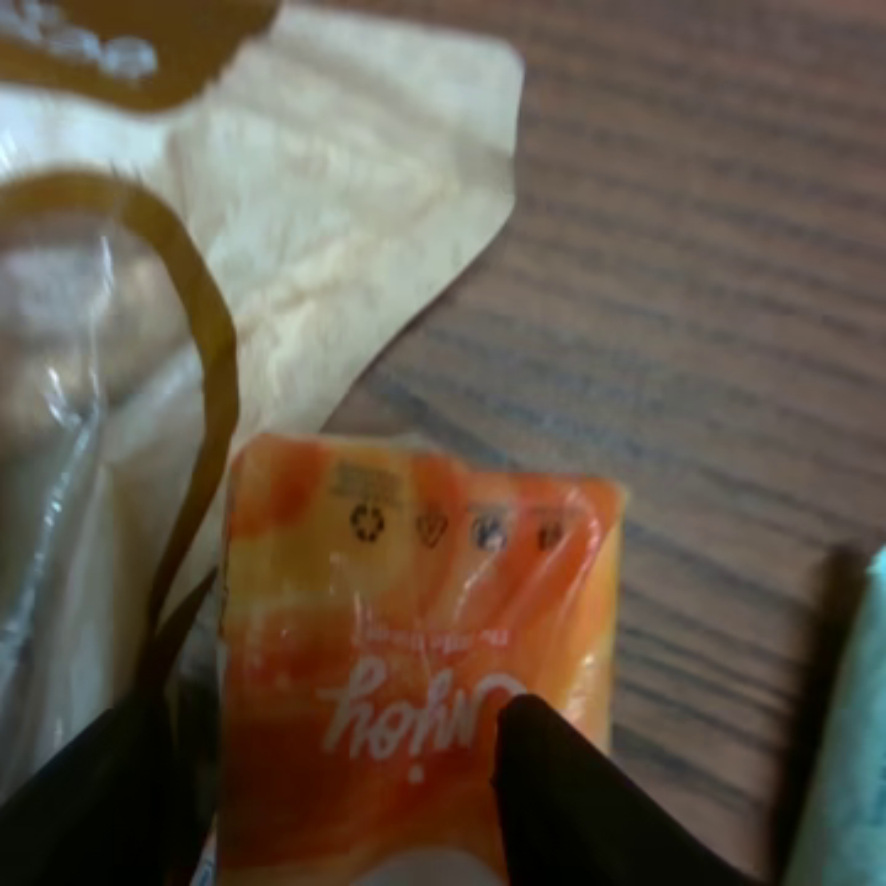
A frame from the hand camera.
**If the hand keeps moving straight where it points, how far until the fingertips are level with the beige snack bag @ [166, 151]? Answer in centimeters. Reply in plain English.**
Only counting the approach direction, the beige snack bag @ [166, 151] is forward of the fingertip plane by 2.8 centimeters.

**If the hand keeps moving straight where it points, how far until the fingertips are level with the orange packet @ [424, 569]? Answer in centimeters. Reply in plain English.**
Only counting the approach direction, the orange packet @ [424, 569] is forward of the fingertip plane by 0.6 centimeters.

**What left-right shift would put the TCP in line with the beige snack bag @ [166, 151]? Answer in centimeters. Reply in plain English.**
The left/right displacement of the beige snack bag @ [166, 151] relative to the tool tip is 2.1 centimeters left.

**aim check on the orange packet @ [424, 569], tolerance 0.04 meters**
Yes.

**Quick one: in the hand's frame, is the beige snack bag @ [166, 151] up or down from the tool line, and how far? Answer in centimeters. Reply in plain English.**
In gripper coordinates, the vertical correction needed to align with the beige snack bag @ [166, 151] is 6.3 centimeters up.

